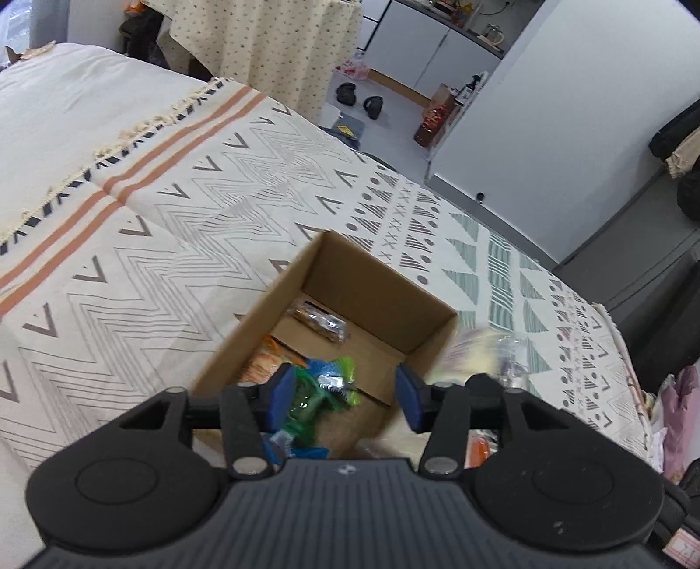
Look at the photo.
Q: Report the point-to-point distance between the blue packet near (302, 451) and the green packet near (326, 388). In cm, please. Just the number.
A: 5.9
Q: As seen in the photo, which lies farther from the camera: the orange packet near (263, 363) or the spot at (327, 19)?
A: spot at (327, 19)
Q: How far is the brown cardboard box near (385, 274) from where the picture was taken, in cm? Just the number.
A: 30.0
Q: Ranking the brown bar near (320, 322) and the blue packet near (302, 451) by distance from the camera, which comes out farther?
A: brown bar
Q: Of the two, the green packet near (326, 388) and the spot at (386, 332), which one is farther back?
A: spot at (386, 332)
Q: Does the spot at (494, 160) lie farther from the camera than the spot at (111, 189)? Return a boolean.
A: True
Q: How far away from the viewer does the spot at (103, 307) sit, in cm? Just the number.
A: 26.1
